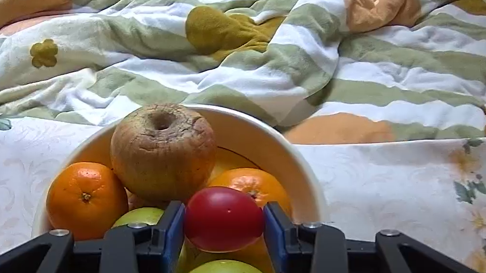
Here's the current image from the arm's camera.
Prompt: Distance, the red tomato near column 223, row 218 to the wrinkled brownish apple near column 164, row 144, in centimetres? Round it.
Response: 9cm

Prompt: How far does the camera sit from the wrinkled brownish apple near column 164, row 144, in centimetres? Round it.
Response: 21cm

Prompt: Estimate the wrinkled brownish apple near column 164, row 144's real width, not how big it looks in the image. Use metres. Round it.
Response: 0.07m

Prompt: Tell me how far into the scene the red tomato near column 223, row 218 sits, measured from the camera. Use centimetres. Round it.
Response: 13cm

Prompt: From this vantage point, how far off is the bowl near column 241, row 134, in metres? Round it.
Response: 0.26m

